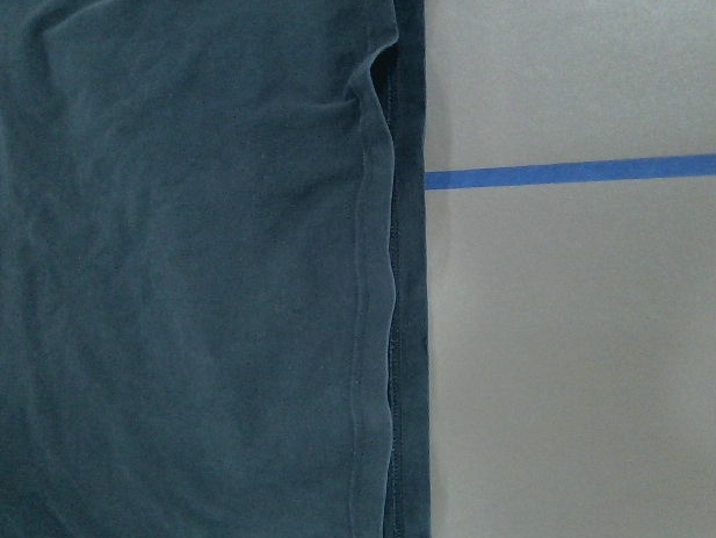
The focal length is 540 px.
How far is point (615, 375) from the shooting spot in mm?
268

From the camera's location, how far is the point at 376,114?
28.9 cm

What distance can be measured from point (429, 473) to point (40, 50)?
369 millimetres

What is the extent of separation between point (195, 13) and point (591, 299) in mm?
283

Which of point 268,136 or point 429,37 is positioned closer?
point 429,37

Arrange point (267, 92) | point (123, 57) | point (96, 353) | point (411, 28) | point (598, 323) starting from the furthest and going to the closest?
1. point (96, 353)
2. point (123, 57)
3. point (267, 92)
4. point (411, 28)
5. point (598, 323)

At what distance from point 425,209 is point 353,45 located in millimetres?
101

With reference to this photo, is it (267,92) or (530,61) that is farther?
(267,92)

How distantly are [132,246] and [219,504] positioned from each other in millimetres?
175

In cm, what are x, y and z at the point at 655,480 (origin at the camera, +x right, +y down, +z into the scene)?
(14.7, 10.4, 26.3)

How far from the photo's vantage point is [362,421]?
0.306 metres

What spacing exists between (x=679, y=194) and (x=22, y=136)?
41.0cm

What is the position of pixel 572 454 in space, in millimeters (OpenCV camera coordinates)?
(111, 96, 276)

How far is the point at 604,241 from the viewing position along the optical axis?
0.268 m

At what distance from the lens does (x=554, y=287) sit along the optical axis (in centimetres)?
27.7

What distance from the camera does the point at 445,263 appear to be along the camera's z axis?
0.297m

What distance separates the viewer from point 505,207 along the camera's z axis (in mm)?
284

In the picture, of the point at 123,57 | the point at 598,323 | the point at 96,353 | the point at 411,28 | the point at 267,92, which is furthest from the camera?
the point at 96,353

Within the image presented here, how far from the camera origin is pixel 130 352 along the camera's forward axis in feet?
1.185

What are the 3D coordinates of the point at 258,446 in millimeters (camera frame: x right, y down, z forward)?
(-61, 108, 329)

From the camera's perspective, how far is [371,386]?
0.990 ft

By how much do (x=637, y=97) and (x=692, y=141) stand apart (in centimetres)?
3.3

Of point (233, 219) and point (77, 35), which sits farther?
point (77, 35)
